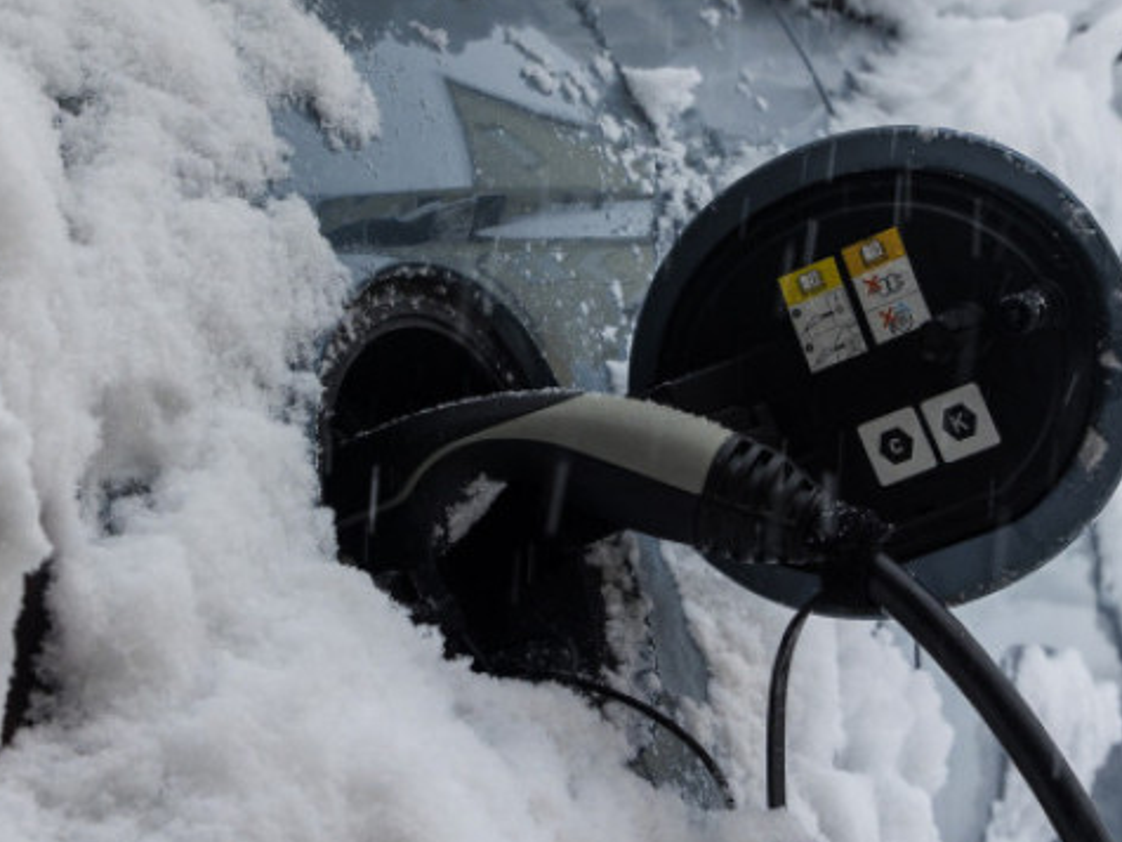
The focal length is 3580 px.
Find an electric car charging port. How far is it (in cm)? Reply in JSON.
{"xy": [420, 541], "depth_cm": 123.0}
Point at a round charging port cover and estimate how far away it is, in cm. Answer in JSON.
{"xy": [920, 378], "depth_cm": 136.5}
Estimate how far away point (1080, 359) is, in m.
1.359
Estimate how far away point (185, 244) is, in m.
1.151
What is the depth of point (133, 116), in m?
1.147
